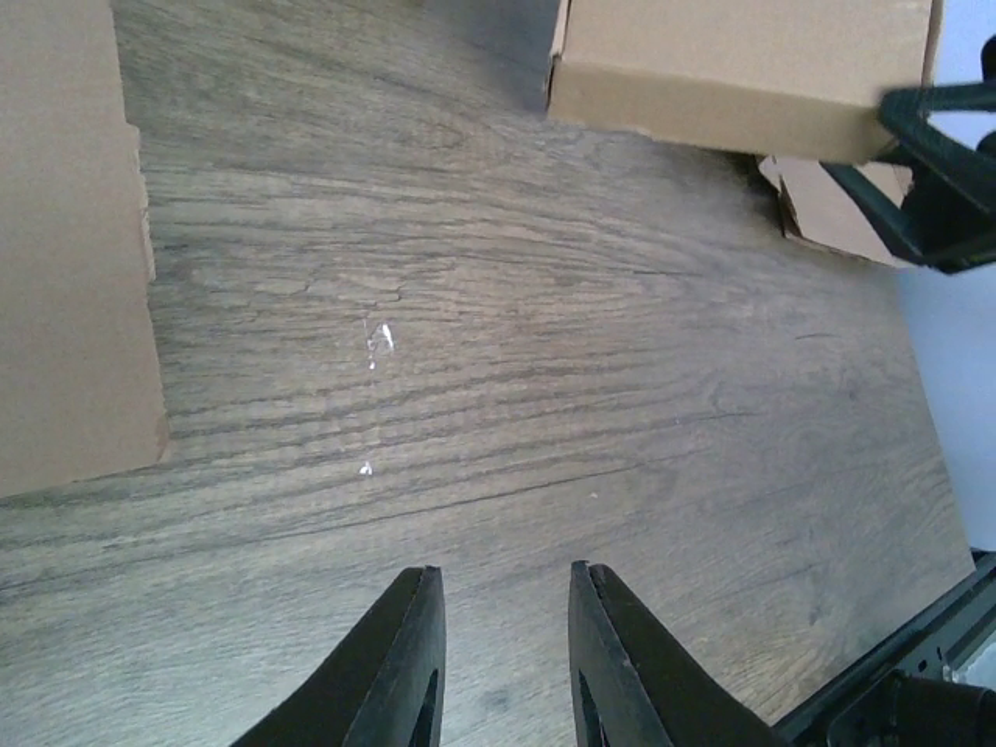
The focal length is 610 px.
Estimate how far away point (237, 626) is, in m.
0.22
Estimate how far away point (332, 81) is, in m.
0.30
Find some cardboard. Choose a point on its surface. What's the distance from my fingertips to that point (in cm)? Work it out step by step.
Where the fingertips would meet: pixel (508, 601), depth ≈ 9.5 cm
Cardboard: pixel (763, 77), depth ≈ 29.2 cm
Forward = object depth - fingertip depth = 29.2 - 9.5 = 19.7 cm
Right of the fingertips ≈ 12.5 cm
Down from the fingertips ≈ -18.1 cm
Straight-line distance = √(forward² + right² + down²) = √(19.7² + 12.5² + (-18.1)²) = 29.5 cm
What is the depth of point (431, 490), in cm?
28.1
